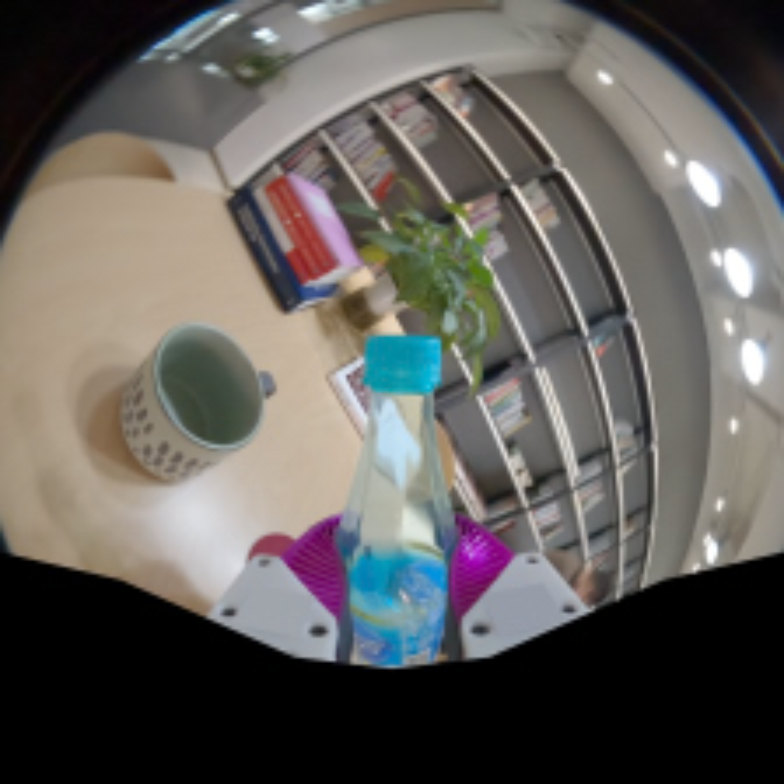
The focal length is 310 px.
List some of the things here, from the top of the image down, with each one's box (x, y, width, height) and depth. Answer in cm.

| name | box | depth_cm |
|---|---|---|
| bookshelf | [276, 66, 382, 532] | 213.6 |
| red book | [284, 136, 38, 32] | 163.4 |
| purple book | [287, 172, 77, 112] | 45.3 |
| red book | [371, 172, 25, 31] | 171.9 |
| red book | [266, 175, 74, 105] | 43.9 |
| green potted plant | [340, 178, 160, 218] | 53.2 |
| red book | [266, 178, 56, 106] | 42.0 |
| red book | [256, 186, 56, 101] | 43.7 |
| dark blue book | [228, 192, 108, 120] | 43.7 |
| spotted ceramic mug | [119, 322, 154, 161] | 24.6 |
| red book | [483, 378, 35, 28] | 198.2 |
| red round object | [248, 532, 46, 28] | 26.1 |

